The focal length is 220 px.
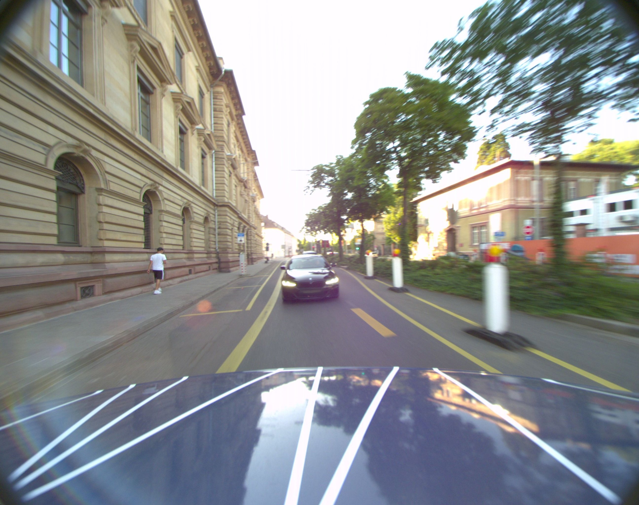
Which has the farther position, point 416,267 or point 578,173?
point 578,173

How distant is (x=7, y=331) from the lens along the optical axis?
436 cm

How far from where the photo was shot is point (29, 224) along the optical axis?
5014 millimetres

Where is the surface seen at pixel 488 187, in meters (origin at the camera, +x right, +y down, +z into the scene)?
(19.25, -7.74, 25.66)

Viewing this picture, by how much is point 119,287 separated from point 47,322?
235 centimetres

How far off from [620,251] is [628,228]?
9907mm

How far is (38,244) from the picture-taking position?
5.19 meters

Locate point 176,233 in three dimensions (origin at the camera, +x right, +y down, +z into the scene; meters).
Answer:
(-7.49, -1.11, 11.63)

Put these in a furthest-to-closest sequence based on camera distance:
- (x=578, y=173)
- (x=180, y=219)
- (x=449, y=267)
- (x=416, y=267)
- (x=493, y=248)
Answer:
1. (x=578, y=173)
2. (x=493, y=248)
3. (x=180, y=219)
4. (x=416, y=267)
5. (x=449, y=267)

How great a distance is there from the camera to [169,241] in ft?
35.8

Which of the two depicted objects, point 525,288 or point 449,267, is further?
point 449,267

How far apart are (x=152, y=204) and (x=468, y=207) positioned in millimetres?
32535

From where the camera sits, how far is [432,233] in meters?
36.2

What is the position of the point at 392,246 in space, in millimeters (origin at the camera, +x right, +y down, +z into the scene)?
(16122, -1881, 50476)

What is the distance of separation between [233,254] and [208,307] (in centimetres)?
1357

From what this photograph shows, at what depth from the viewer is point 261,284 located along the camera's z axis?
12.6m

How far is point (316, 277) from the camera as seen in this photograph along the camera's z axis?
6.63 meters

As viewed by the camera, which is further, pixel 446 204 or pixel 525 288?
pixel 446 204

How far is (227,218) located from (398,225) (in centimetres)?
3140

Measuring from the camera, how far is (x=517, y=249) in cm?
1534

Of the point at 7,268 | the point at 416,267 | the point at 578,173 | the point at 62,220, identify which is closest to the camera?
the point at 7,268

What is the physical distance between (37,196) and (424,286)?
1115cm

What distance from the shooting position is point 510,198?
76.3 feet
